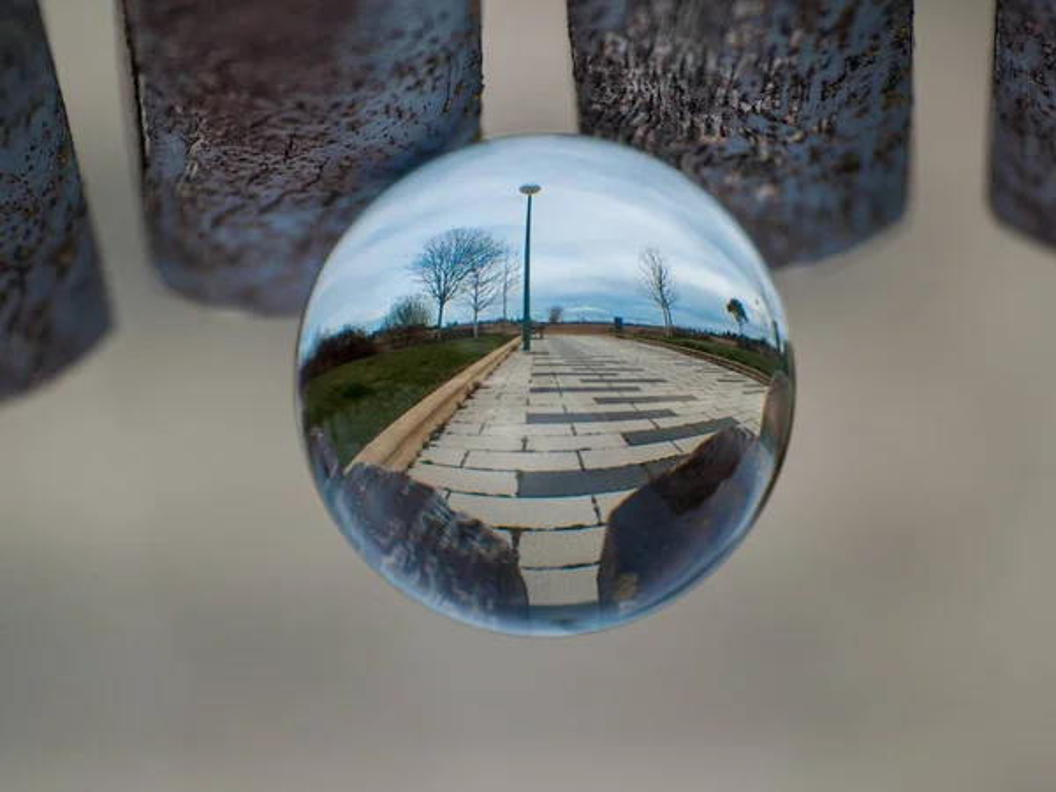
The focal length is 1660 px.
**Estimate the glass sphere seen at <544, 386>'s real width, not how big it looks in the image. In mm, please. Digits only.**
80

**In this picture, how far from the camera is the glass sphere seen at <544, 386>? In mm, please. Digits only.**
260

